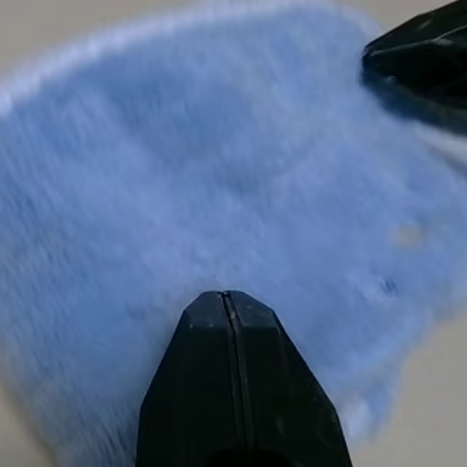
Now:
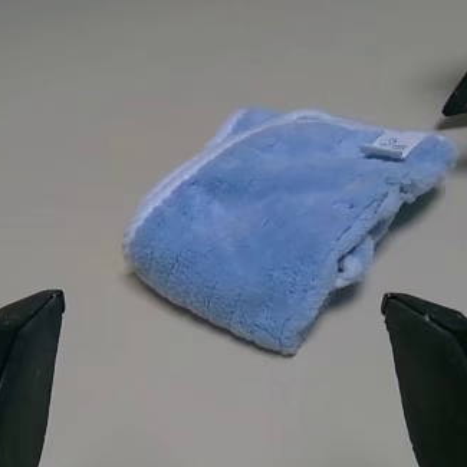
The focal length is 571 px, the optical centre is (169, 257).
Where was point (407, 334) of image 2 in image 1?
on the gripper
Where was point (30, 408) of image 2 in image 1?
on the gripper
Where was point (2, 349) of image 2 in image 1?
on the gripper
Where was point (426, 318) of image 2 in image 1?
on the gripper
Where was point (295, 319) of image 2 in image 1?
out of view
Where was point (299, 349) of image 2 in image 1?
out of view
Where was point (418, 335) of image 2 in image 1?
on the gripper
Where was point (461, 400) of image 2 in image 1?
on the gripper
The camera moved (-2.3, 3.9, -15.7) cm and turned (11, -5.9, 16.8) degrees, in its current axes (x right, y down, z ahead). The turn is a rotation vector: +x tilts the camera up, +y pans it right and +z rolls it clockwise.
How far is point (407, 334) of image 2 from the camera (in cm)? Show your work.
In image 1: it moves with the camera, so can't triangulate
Depth by eye ≈ 11.1 cm
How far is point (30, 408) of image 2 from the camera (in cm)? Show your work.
In image 1: it moves with the camera, so can't triangulate
Depth by eye ≈ 9.7 cm
